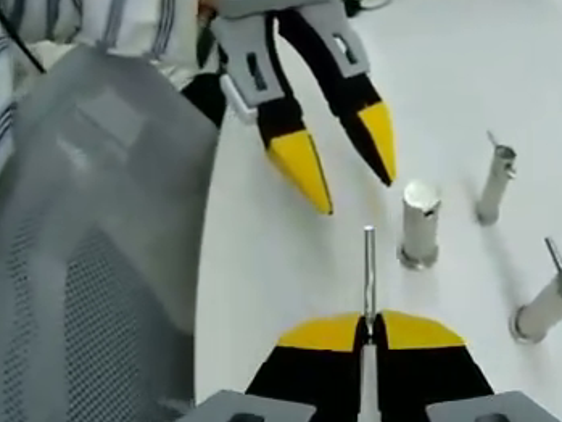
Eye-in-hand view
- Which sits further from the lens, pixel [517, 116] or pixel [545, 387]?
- My answer is pixel [517, 116].
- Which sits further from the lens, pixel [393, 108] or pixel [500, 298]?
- My answer is pixel [393, 108].
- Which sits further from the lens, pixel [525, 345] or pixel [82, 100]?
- My answer is pixel [82, 100].
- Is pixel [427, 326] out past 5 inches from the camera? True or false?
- False
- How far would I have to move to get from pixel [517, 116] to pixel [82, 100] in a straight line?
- approx 14.6 inches
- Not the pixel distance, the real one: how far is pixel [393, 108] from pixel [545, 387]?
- About 10.2 inches.
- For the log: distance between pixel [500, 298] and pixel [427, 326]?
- Roughly 4.4 inches.
